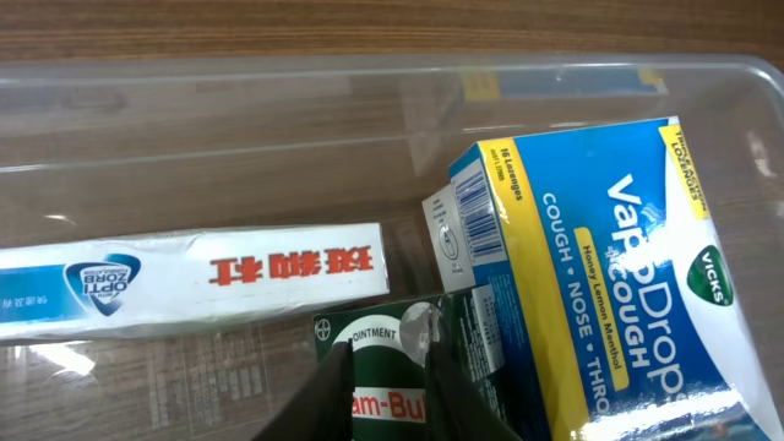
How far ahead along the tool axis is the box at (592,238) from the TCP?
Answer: About 0.029 m along the axis.
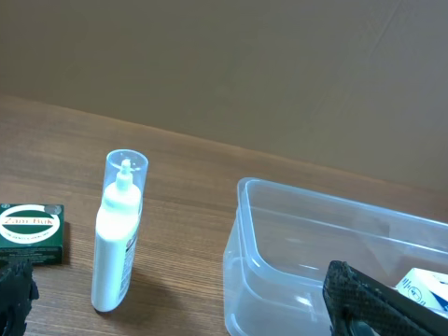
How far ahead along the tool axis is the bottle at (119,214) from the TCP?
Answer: About 0.105 m along the axis.
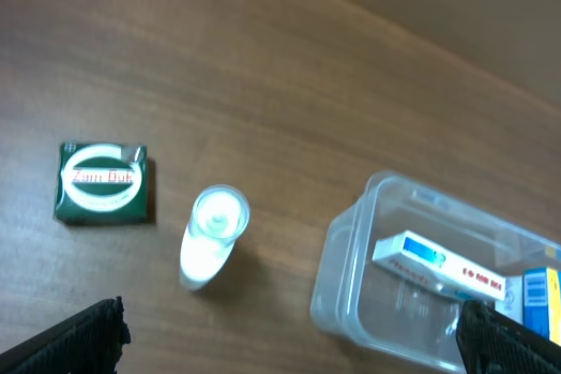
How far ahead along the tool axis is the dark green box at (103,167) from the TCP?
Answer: About 0.183 m along the axis.
